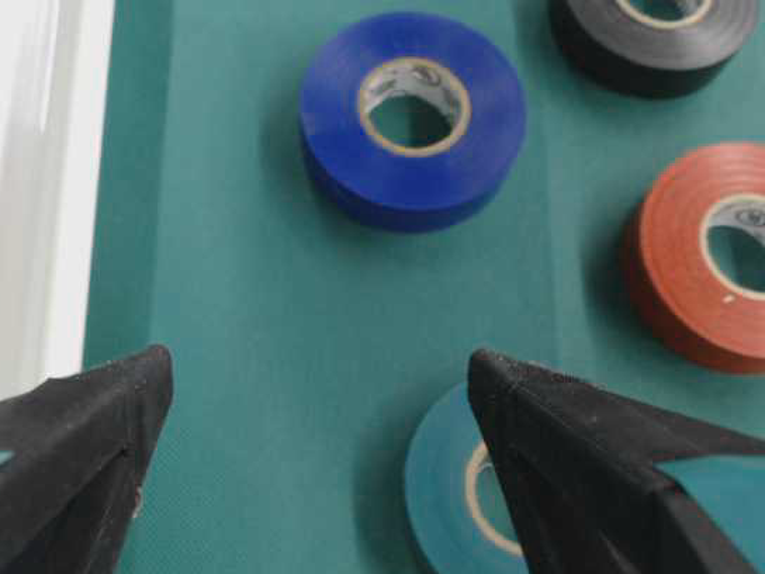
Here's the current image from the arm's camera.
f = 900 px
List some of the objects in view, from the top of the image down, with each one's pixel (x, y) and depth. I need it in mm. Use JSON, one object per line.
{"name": "black tape roll", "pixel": [619, 45], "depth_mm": 302}
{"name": "blue tape roll", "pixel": [378, 186], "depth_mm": 282}
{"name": "red tape roll", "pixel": [674, 282], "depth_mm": 273}

